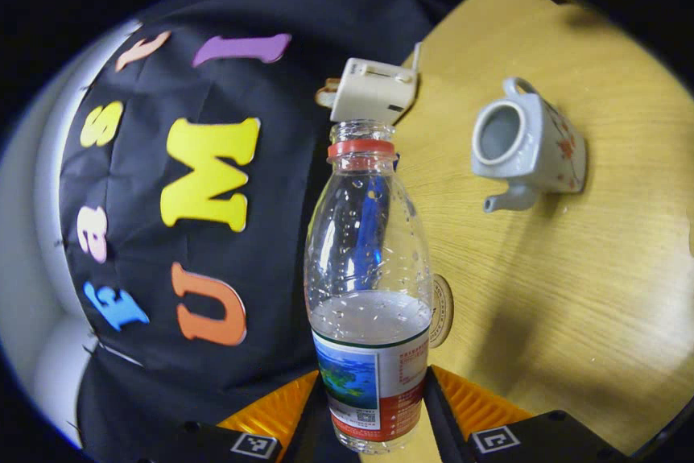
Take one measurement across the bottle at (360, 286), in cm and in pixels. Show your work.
True size ≈ 5.5 cm
Endpoints: (304, 286), (431, 286)
Apparent size = 431 − 304 = 127 px
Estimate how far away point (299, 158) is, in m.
0.542
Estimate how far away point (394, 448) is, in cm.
12.2
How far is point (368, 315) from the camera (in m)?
0.100
